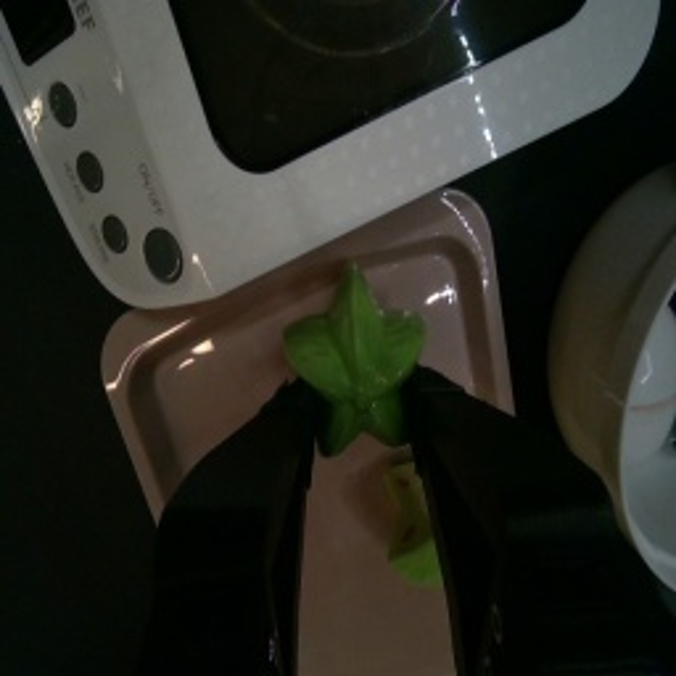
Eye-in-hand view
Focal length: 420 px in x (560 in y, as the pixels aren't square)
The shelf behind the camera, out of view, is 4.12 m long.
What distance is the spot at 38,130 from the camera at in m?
0.111 m
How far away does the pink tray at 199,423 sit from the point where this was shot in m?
0.154 m
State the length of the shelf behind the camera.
The shelf behind the camera is 4.12 m long.
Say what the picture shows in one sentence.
A gripper's dark jaws hold a green star-shaped object above a pinkish tray, next to a white cooktop-like appliance and a pale bowl.
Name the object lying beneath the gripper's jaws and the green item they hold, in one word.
Tray
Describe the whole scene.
A dark gripper holds a green, star-shaped object over a pinkish tray, where another yellow-green piece lies. A white appliance with a black glossy top and round buttons sits at the top left, and part of a pale, rounded bowl is visible on the right. The lighting is dim and the surface underneath is dark.
